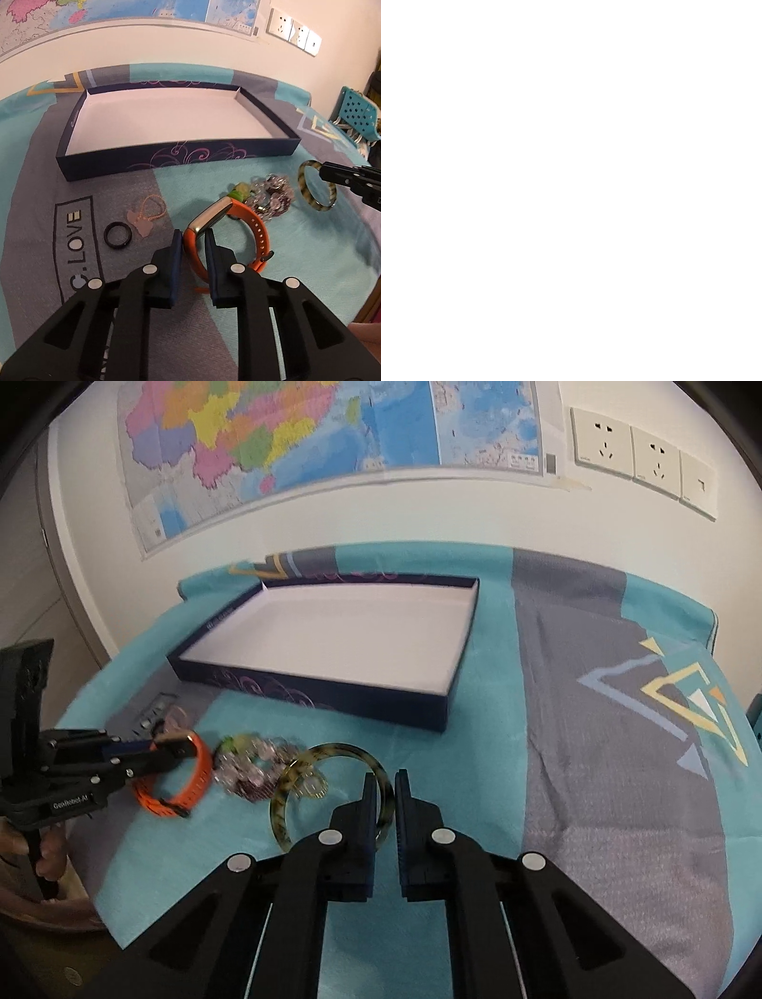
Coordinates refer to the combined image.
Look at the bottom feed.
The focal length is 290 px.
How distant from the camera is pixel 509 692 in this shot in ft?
0.634

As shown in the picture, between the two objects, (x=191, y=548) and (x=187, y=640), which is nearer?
(x=187, y=640)

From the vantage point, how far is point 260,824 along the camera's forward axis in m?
0.147

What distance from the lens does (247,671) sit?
0.204 m

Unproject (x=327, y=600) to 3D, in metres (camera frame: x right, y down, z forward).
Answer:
(-0.068, -0.133, 0.335)

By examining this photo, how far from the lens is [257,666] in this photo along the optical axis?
0.258 m

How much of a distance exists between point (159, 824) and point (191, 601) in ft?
1.751

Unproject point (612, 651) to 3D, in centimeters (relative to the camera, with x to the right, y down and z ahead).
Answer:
(21.6, -5.5, 20.8)

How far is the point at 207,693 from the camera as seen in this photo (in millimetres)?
243

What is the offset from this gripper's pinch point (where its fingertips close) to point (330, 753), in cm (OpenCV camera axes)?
(-2.7, -1.5, 1.3)

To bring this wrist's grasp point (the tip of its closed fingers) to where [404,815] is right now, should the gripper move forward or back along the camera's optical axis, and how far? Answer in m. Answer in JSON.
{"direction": "back", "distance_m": 0.043}

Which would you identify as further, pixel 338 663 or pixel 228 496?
pixel 228 496

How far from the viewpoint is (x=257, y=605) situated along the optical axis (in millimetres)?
363

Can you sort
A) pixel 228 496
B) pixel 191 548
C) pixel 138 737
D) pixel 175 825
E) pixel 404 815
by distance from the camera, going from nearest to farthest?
pixel 404 815 < pixel 175 825 < pixel 138 737 < pixel 228 496 < pixel 191 548

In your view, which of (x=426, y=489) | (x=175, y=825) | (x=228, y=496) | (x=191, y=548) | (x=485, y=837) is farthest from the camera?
(x=191, y=548)

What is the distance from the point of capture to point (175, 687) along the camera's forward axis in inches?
10.31

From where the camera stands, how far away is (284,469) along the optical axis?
31.9cm

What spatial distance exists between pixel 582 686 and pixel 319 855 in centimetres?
21.3

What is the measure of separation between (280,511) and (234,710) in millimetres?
364

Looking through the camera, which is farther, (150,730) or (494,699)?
(150,730)

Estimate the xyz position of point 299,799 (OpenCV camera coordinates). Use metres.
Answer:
(-0.048, 0.052, 0.156)

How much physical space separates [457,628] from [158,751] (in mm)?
270

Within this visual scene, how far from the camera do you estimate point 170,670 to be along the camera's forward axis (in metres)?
0.291

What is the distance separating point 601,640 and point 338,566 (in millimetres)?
364

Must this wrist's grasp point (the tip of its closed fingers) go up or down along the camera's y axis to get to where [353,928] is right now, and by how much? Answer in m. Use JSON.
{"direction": "down", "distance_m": 0.062}

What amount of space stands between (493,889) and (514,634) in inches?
9.39

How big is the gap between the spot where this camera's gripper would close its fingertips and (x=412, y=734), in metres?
0.057
